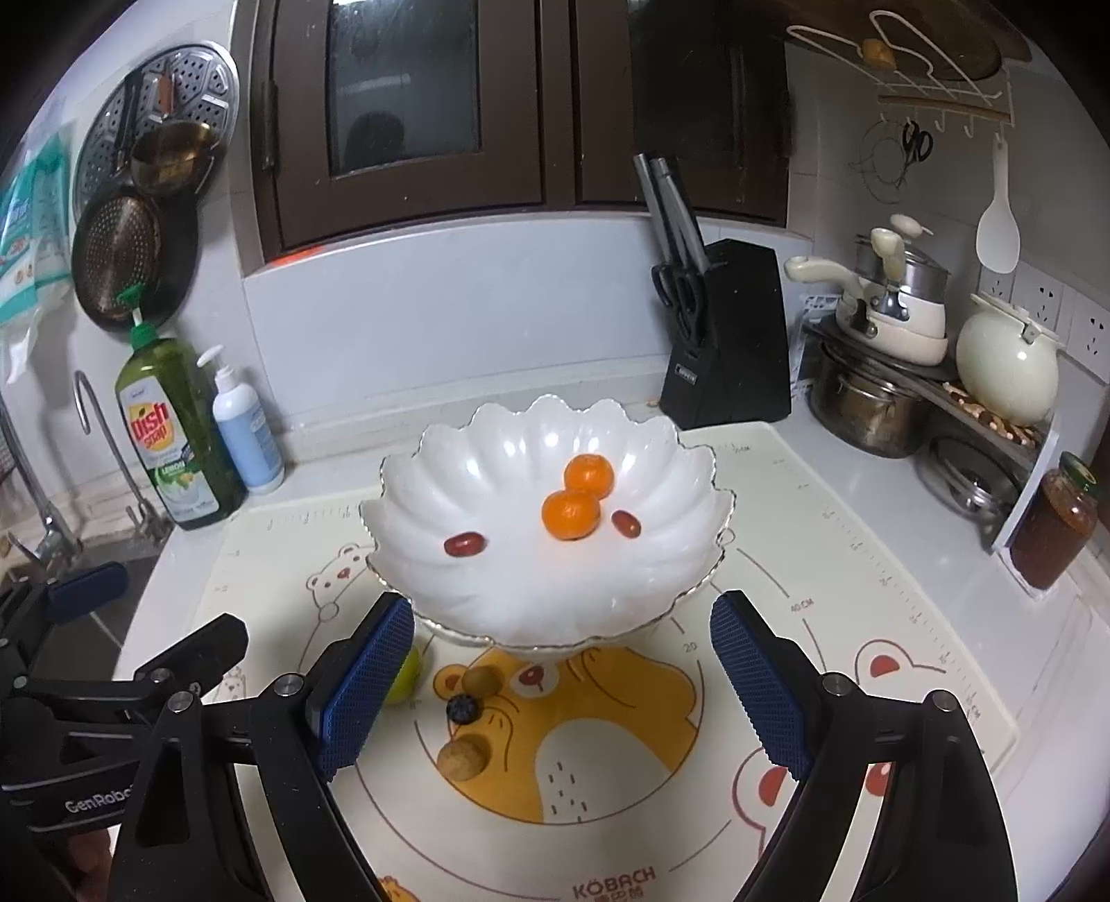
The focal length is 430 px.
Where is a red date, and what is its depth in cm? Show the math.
Location: (468, 543)
Edge pixels: (445, 549), (485, 539)
Span in pixels = sqrt((485 - 445)^2 + (549 - 539)^2) = 41 px
Actual span ≈ 3.5 cm
Depth = focal length * actual span / span in pixels = 430 * 3.5 / 41 = 36.7 cm
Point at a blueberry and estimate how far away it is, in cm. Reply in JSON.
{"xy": [464, 709], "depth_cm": 23.3}
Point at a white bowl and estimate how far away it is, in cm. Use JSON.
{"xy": [538, 596], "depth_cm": 31.2}
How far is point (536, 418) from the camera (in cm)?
43.2
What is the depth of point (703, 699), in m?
0.245
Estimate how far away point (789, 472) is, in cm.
44.0
